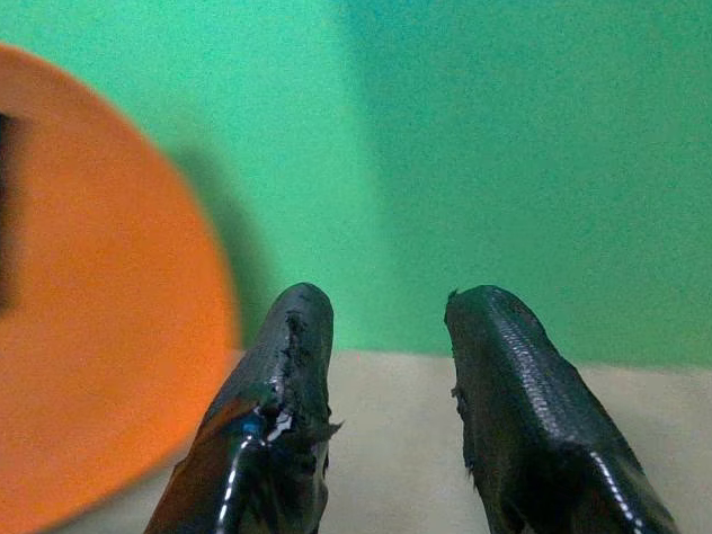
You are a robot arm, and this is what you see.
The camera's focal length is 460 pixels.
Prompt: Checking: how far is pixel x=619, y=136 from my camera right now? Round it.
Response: 9 in

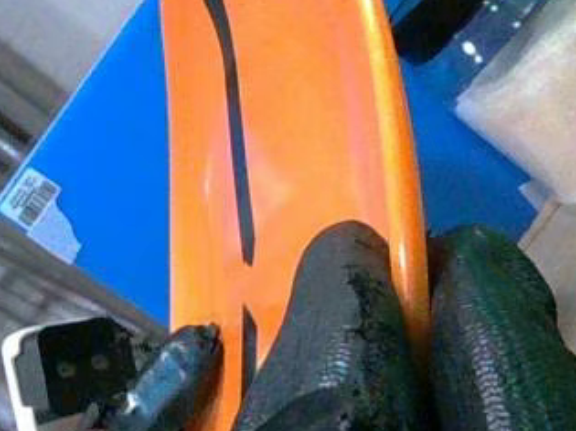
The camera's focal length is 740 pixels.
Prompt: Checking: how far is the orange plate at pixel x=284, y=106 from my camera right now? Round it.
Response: 7 in

